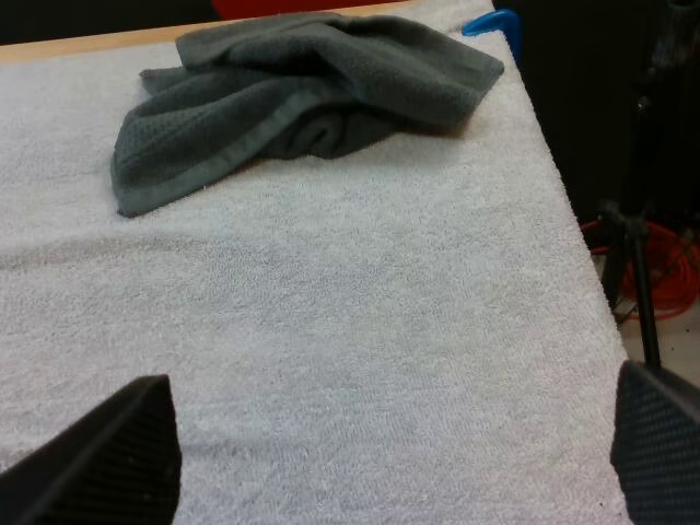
how far away is the spot at <435, 78> from the camera in this shot
Report lengths in cm. Number only.
50.4
distance camera the spot at <450, 397>
Report lengths in cm. Number only.
36.6
Between the spot at <369, 276> and the spot at <550, 100>, what's closest to the camera?
spot at <369, 276>
